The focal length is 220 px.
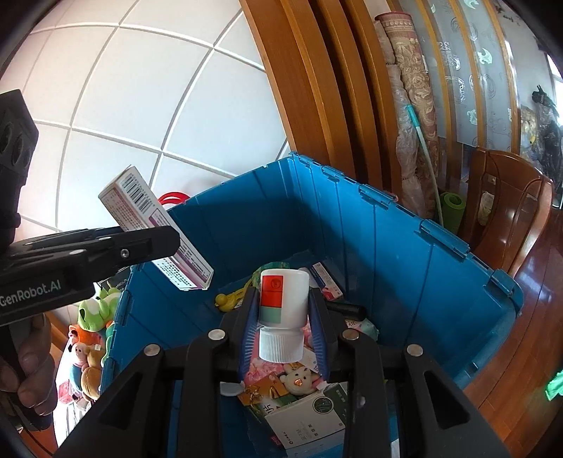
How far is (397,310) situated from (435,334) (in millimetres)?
85

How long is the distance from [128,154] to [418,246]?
854 mm

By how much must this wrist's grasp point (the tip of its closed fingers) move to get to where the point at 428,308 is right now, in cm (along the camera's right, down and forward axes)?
(18.2, 5.0, 8.5)

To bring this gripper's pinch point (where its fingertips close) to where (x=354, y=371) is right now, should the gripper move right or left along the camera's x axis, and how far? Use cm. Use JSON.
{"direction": "right", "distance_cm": 2.3}

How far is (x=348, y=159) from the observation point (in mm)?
764

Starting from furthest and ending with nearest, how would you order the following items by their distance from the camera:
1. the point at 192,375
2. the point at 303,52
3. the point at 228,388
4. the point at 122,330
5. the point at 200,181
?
1. the point at 200,181
2. the point at 303,52
3. the point at 228,388
4. the point at 122,330
5. the point at 192,375

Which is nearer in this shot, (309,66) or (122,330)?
(122,330)

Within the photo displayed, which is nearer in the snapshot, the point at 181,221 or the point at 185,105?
the point at 181,221

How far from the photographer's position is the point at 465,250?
14.9 centimetres

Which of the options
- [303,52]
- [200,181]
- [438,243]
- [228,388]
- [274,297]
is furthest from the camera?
[200,181]

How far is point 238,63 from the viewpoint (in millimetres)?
582

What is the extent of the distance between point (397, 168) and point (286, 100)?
603mm

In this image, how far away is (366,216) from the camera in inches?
11.90

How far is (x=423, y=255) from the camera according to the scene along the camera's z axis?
0.670 ft

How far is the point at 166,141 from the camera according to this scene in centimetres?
63.3

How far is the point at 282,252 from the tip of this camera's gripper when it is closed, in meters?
0.55

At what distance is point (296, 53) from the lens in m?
0.53

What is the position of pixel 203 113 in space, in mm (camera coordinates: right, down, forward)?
(-271, -441, 636)

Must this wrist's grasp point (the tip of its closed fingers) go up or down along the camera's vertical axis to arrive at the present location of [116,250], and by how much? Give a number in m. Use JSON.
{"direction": "up", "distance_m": 0.031}

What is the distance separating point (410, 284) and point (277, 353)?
0.713 feet

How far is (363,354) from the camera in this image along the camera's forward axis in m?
0.07

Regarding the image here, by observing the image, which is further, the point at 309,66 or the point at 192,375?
the point at 309,66

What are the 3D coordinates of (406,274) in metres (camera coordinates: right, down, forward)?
(0.163, 0.046, 0.246)

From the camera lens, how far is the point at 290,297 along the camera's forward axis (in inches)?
4.32

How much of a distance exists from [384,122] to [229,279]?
0.85m

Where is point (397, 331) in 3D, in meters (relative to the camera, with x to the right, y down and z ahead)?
(0.194, 0.154, 0.301)

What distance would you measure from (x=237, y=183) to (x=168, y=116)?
1.299 feet
